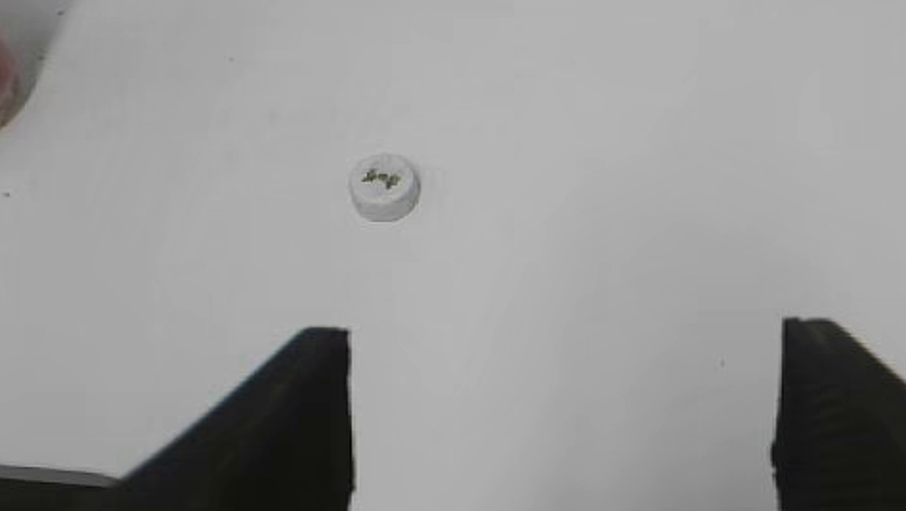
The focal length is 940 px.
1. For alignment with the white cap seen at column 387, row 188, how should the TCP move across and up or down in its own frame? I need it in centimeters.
7.5 centimeters left, 9.2 centimeters down.
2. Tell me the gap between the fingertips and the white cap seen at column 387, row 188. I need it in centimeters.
29.9 centimeters.
